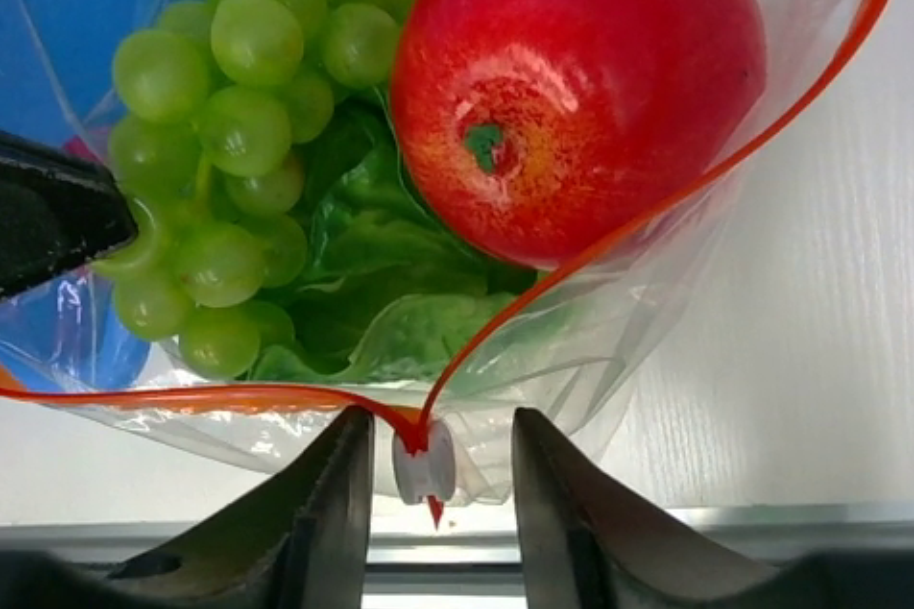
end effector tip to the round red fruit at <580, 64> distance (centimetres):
7.3
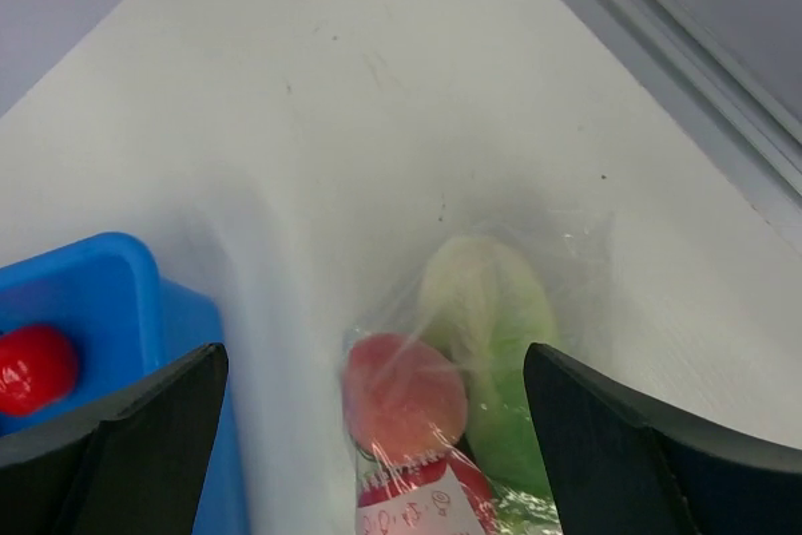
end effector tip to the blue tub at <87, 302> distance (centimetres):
39.0
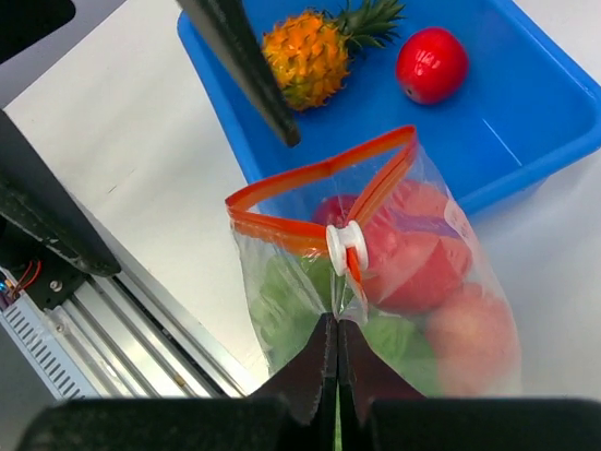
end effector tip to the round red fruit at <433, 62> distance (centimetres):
41.4
